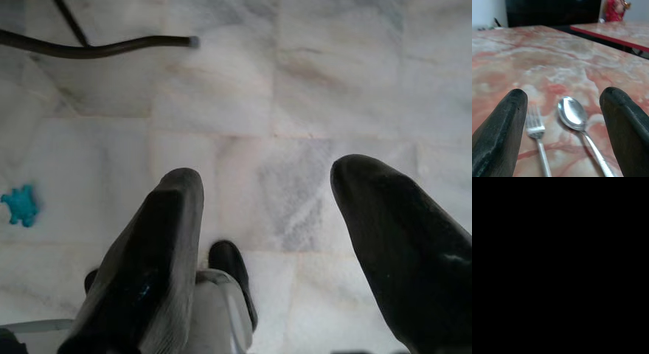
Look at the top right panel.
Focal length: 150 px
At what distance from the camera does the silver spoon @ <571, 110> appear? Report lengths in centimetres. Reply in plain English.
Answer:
The estimated depth of the silver spoon @ <571, 110> from the camera is 22.2 cm.
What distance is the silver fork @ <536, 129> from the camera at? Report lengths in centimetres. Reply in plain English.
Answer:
From where the picture was taken, the silver fork @ <536, 129> is about 20.7 cm away.
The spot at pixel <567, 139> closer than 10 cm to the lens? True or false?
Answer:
false
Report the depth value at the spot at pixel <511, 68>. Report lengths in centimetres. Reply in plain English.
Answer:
The spot at pixel <511, 68> sits 37.5 cm from the camera.
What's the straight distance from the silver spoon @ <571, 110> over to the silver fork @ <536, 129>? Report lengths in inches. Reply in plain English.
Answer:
The vector from the silver spoon @ <571, 110> to the silver fork @ <536, 129> has a length of 2.3 in.
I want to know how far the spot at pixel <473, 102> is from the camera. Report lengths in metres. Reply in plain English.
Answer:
The spot at pixel <473, 102> sits 0.254 m from the camera.
